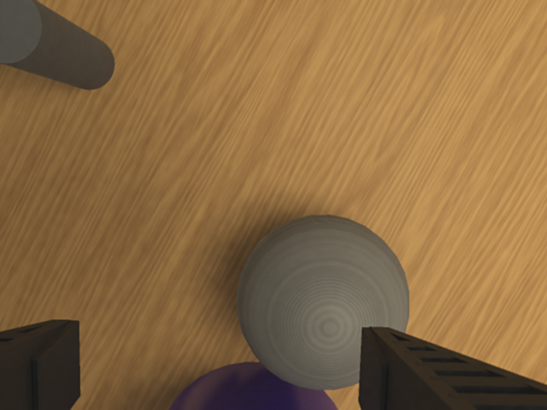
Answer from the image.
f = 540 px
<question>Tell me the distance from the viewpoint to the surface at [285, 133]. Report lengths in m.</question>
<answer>0.236</answer>
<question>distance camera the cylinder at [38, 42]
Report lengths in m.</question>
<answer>0.164</answer>
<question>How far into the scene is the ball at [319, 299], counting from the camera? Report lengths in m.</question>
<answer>0.176</answer>
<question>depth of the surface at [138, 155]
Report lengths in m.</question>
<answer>0.238</answer>
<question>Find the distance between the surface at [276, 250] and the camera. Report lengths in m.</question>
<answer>0.190</answer>
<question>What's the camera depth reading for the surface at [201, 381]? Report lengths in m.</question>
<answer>0.241</answer>
